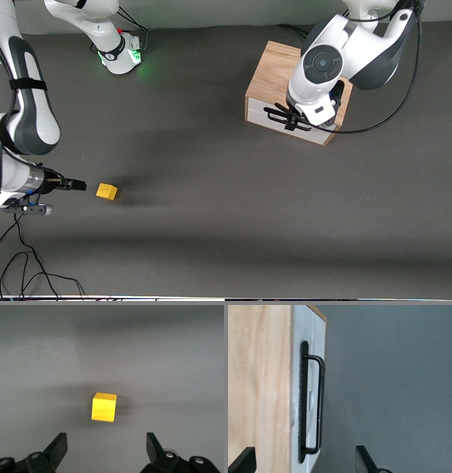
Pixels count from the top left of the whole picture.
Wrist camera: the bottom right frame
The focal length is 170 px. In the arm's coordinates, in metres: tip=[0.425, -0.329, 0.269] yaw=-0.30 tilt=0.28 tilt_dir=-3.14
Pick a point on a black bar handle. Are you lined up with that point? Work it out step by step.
Black bar handle: at (320, 404)
Going straight down, the gripper lands at: (341, 398)
Gap right in the picture ≈ -0.015 m
Gap up in the picture ≈ 0.024 m, ignoring height (the point only appears below the landing spot because of the viewpoint)
Picture right, in the arm's axes = (cos(yaw), sin(yaw)) = (cos(-0.30), sin(-0.30)) = (0.955, -0.296)
Picture up, in the arm's axes = (-sin(yaw), cos(yaw)) = (0.296, 0.955)
Move = gap right × picture right + gap up × picture up = -0.015 × (0.955, -0.296) + 0.024 × (0.296, 0.955) = (-0.007, 0.027) m
New position = tip + move = (0.425, -0.329) + (-0.007, 0.027) = (0.418, -0.302) m
Distance to move = √((-0.007)² + 0.027²) = 0.028 m
Lined up (within 0.02 m)? 0.028 ≥ 0.02, so no
